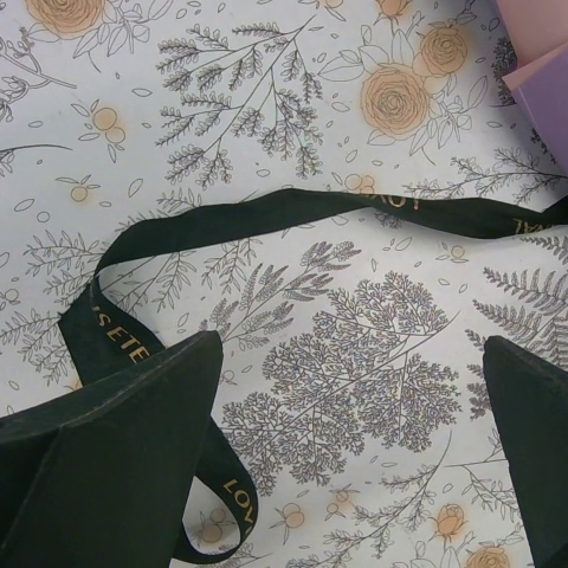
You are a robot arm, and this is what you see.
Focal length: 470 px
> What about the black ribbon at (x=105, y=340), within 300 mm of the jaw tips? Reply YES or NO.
YES
